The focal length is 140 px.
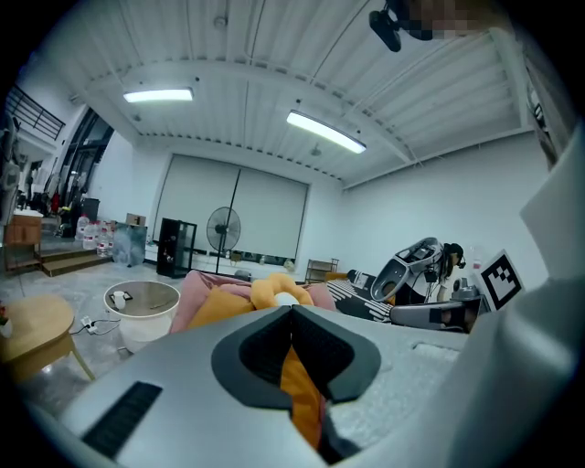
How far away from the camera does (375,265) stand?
245.8 centimetres

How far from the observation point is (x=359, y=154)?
93.38 inches

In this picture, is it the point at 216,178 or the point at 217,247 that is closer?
the point at 217,247

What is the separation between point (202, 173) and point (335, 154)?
9.940 feet

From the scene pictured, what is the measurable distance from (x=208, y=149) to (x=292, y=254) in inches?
129.91

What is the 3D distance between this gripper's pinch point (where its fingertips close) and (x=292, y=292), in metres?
0.48

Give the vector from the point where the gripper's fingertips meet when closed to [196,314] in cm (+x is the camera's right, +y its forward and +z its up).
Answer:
(-29.0, 23.2, -18.2)

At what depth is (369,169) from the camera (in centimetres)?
275.3

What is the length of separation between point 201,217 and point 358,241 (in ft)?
11.93

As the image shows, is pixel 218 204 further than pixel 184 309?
Yes

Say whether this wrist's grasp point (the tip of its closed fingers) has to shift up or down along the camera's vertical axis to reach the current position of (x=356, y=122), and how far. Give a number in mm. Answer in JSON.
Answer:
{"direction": "up", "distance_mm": 1609}

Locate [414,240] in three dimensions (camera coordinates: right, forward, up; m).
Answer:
(1.986, 1.812, -0.065)

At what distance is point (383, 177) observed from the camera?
256.2 cm

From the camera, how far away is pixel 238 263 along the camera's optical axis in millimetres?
2999

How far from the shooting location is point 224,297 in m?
0.41

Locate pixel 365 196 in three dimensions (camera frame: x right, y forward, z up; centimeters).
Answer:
(176.4, 301.7, 97.0)

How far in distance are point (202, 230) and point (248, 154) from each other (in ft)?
6.76

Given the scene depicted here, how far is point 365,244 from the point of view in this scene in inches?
110.36

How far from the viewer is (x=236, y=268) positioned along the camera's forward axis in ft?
9.47

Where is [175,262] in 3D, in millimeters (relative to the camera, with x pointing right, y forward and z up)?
(-2135, 2122, -480)

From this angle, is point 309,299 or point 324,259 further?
point 324,259

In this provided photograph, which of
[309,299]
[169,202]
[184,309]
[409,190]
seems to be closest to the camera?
[184,309]

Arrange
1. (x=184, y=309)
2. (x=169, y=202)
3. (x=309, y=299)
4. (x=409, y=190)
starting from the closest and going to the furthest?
(x=184, y=309) → (x=309, y=299) → (x=409, y=190) → (x=169, y=202)

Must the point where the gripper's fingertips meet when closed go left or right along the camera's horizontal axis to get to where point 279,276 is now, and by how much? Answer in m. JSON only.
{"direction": "left", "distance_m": 0.058}

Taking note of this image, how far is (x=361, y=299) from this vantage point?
1865mm

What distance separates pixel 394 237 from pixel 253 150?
3485 millimetres

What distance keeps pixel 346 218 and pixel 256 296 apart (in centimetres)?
353.2
